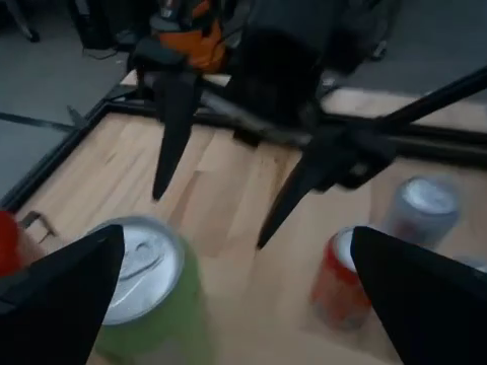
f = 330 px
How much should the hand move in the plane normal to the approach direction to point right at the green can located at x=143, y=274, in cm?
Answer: Move the gripper 3.9 centimetres left and 2.7 centimetres down.
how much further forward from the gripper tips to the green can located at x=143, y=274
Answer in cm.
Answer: I'd say 2.1 centimetres.
